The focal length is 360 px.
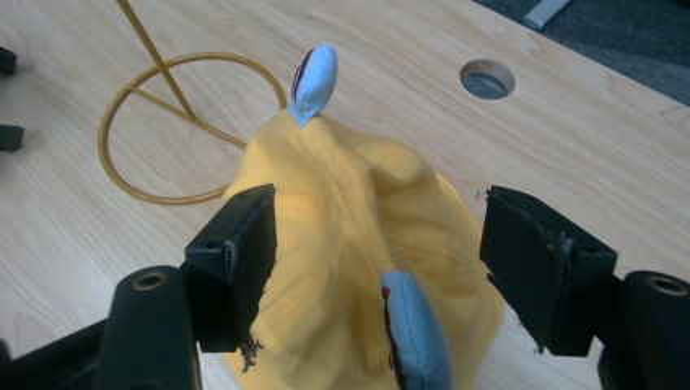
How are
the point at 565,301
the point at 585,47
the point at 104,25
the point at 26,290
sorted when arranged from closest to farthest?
the point at 565,301, the point at 26,290, the point at 104,25, the point at 585,47

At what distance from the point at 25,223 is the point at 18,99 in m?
0.136

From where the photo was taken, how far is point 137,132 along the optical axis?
305mm

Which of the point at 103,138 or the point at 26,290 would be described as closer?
the point at 26,290

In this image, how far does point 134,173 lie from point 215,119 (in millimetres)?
79

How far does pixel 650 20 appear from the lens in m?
1.203

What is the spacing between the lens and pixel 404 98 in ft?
1.032

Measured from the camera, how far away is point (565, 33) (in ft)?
3.883

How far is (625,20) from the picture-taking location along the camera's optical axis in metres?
1.205

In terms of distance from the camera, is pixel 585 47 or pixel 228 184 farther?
pixel 585 47

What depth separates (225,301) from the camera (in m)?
0.071

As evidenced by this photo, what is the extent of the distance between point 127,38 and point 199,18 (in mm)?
74

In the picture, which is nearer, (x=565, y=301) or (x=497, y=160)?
(x=565, y=301)

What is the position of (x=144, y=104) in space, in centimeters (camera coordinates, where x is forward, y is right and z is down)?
(31.8, -18.1, -8.1)

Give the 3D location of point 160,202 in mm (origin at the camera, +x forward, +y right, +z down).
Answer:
(272, -142, 6)

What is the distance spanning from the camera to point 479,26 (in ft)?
1.163

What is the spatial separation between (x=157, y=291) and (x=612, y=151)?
1.123 ft

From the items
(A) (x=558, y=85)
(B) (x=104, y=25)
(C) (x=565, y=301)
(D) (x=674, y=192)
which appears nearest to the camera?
(C) (x=565, y=301)

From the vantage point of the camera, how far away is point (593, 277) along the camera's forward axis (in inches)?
2.65

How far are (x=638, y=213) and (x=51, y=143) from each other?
18.77 inches

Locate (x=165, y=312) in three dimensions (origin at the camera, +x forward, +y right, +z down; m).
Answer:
(0.059, -0.030, 0.020)

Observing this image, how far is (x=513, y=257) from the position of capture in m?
0.085

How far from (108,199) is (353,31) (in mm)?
268
